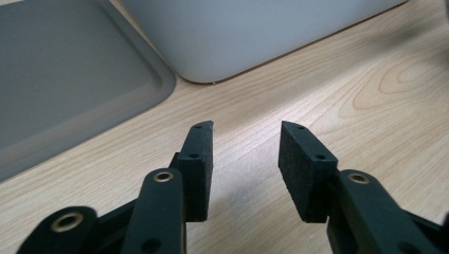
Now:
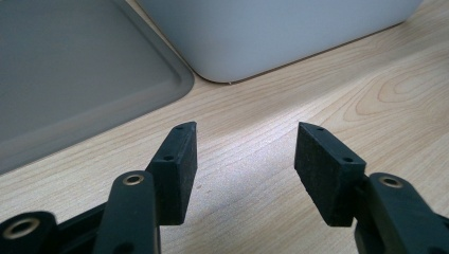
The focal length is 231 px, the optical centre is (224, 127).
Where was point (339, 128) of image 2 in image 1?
[334, 126]
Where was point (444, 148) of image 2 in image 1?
out of view
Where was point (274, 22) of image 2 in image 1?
[255, 13]
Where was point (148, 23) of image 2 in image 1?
[131, 23]
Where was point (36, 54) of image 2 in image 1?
[13, 64]
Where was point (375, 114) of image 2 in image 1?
[375, 108]
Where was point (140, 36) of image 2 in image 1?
[121, 37]
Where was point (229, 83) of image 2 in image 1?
[213, 82]
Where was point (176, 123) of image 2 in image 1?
[155, 130]
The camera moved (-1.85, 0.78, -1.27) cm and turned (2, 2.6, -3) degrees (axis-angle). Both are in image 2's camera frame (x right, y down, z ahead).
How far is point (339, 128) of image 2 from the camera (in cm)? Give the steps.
Match in image 1: (334, 126)
Lens distortion: small
With the camera's turn undone = (334, 126) rotated by (-2, -2.6, 3) degrees = (321, 139)
Shift in x = 321 − 339 = -18 px
Pixels from centre = 321 − 224 = 97 px
Depth = (focal length × move right − pixels from centre × move ahead) / shift = (231 × (-1.85) − 97 × (-1.27)) / (-18) = (-427.35 − (-123.19)) / (-18) = -304.16 / (-18) = 16.9 cm
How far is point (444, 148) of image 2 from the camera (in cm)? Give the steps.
Match in image 1: out of view, so can't triangulate
Estimated depth ≈ 16.1 cm
